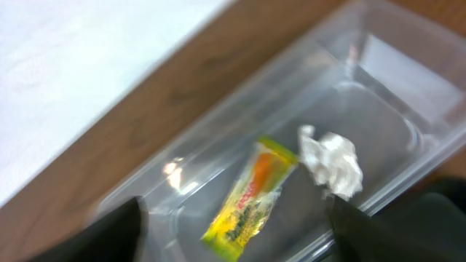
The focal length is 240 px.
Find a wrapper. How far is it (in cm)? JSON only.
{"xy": [238, 223], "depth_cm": 24.5}
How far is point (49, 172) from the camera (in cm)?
39.6
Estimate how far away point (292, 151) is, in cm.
27.5
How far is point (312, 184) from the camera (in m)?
0.26
